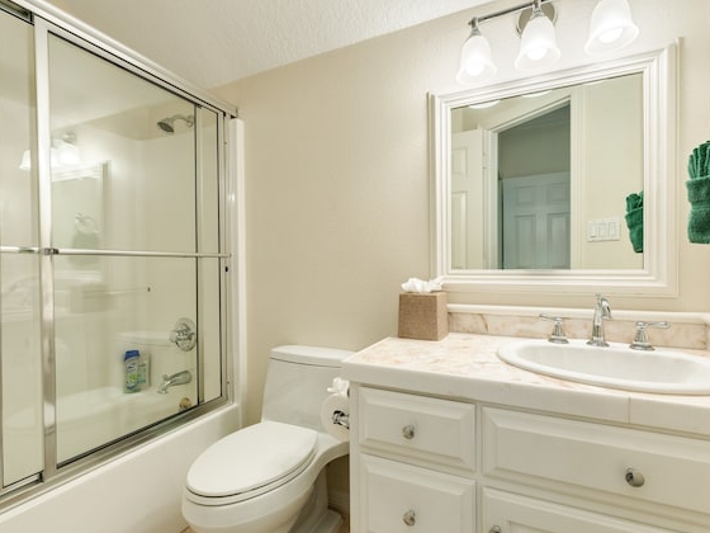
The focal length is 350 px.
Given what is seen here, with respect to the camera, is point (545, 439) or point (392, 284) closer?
point (545, 439)

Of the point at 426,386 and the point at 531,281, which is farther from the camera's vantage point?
the point at 531,281

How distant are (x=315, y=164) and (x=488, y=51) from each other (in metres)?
0.82

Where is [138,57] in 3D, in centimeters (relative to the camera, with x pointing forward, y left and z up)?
(137, 84, 81)

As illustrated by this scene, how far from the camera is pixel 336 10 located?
1396mm

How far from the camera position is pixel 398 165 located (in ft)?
4.75

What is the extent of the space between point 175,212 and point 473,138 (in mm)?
1419

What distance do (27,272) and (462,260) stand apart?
4.95 feet

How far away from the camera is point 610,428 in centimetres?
70

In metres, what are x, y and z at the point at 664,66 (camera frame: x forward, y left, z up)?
(1.06, -0.95, 0.61)

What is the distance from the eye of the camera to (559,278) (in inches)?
47.1

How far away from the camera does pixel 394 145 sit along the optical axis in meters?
1.46

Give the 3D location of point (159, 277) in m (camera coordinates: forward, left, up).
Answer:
(1.70, 0.95, -0.05)

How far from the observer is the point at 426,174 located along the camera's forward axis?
1.40 metres

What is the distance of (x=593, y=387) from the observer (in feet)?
2.44

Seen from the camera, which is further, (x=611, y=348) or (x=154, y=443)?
(x=154, y=443)

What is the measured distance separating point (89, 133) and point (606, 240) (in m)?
2.05

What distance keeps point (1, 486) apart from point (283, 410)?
0.86m

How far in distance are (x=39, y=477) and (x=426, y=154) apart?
1.71m

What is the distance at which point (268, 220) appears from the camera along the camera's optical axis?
1746mm

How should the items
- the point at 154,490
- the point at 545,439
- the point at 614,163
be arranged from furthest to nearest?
the point at 154,490, the point at 614,163, the point at 545,439

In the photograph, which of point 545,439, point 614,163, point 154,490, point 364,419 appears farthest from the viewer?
point 154,490

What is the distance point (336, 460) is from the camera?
156 cm
